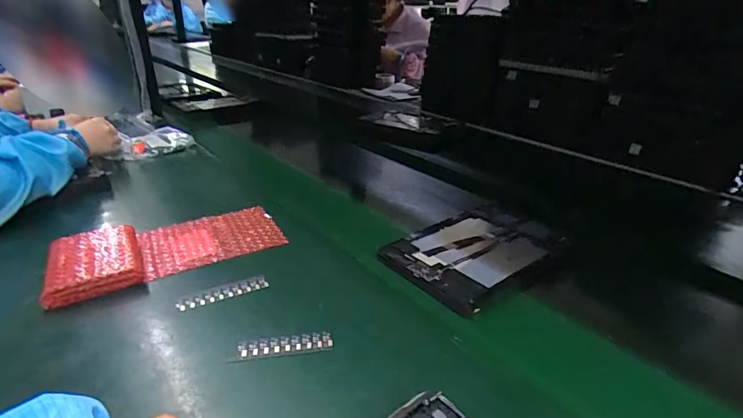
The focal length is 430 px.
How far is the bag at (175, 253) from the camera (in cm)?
56.1
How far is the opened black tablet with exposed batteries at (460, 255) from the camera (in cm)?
57.3
